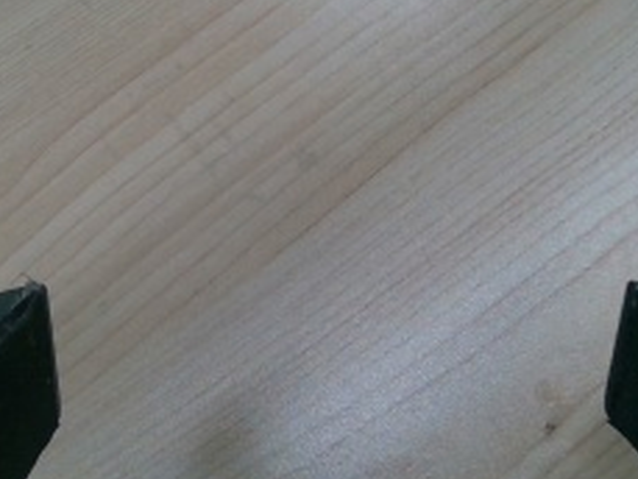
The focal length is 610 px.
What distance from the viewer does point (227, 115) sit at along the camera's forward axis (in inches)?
6.60

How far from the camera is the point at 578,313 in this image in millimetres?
130

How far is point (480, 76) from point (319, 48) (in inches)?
1.75

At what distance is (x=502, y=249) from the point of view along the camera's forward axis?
0.455 ft

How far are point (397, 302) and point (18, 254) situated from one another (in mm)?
104

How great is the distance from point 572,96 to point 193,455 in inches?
4.81

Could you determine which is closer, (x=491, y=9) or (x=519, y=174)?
(x=519, y=174)

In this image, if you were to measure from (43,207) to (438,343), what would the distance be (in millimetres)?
114

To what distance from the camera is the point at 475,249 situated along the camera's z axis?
140 mm

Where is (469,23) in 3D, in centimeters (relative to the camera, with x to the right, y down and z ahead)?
(3.9, -5.6, 16.6)

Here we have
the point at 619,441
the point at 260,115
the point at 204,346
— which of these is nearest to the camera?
the point at 619,441

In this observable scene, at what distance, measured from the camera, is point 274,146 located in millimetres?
161

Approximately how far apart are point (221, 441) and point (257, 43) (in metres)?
0.111

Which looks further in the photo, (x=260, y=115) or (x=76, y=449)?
(x=260, y=115)

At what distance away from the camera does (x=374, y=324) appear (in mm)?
136

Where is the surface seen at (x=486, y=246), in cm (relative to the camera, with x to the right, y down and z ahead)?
(3.7, 0.2, 14.0)

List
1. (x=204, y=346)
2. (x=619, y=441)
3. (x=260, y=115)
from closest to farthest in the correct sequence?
(x=619, y=441) < (x=204, y=346) < (x=260, y=115)

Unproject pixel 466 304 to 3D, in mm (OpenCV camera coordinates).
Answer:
(32, 14, 135)

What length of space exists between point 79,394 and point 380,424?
0.238 feet

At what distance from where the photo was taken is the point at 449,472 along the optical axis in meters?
0.121

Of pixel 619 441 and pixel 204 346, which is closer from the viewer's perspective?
pixel 619 441

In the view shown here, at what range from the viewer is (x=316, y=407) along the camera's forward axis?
0.131 metres

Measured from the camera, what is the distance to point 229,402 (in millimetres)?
134
